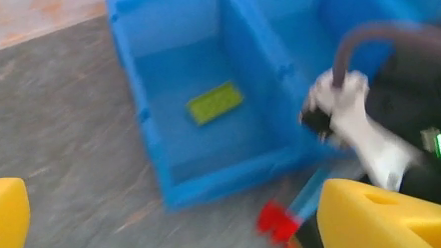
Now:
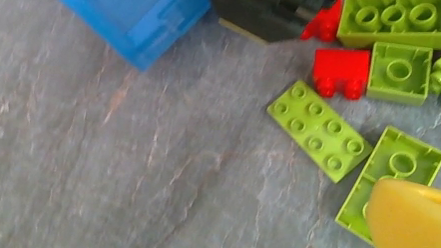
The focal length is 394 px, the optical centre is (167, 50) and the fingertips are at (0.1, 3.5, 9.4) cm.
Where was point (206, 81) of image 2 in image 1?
[206, 243]
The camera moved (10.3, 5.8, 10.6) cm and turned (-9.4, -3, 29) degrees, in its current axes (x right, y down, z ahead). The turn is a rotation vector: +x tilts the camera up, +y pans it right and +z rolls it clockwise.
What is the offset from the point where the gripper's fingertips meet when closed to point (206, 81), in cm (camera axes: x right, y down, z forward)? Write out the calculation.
In image 1: (206, 243)
Lens distortion: small
Without the rotation = (206, 243) rotated by (9.4, 3, -29) degrees = (293, 127)
Parallax in x = 293 - 206 = 87 px
Pixels from centre = 293 - 167 = 126 px
Depth = (focal length * move right - pixels from centre * move ahead) / parallax = (394 * 10.3 - 126 * 10.6) / 87 = (4058.2 - 1335.6) / 87 = 2722.6 / 87 = 31.3 cm
Right of the camera = (x - centre x) * depth / focal length = (206 - 167) * 31.3 / 394 = 3.1 cm
Down from the camera = (y - centre y) * depth / focal length = (81 - 50) * 31.3 / 394 = 2.5 cm
Offset = (right, down, depth) - fingertips = (3.1, 2.5, 31.3) - (0.1, 3.5, 9.4) = (3.0, -1.0, 21.9) cm
Would closing now pinch that exact spot? no
